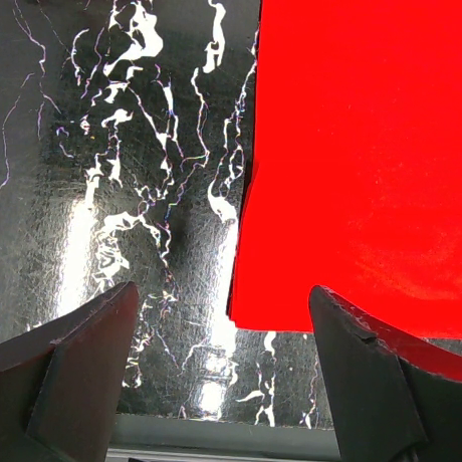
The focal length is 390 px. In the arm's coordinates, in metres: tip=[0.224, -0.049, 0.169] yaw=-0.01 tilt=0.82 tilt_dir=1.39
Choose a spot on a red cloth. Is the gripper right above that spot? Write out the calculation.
Red cloth: pixel (398, 195)
Going straight down, the gripper lands at: (187, 255)
Offset right in the image ≈ 0.178 m
Offset up in the image ≈ 0.052 m
Image right, in the arm's axes = (cos(yaw), sin(yaw)) = (cos(-0.01), sin(-0.01)) = (1.000, -0.010)
Image up, in the arm's axes = (-sin(yaw), cos(yaw)) = (0.010, 1.000)
Move = offset right × image right + offset up × image up = 0.178 × (1.000, -0.010) + 0.052 × (0.010, 1.000) = (0.179, 0.050) m
Goal = tip + move = (0.224, -0.049) + (0.179, 0.050) = (0.403, 0.001) m
Distance to move = √(0.179² + 0.050²) = 0.186 m
Lined up (within 0.02 m)? 0.186 ≥ 0.02, so no
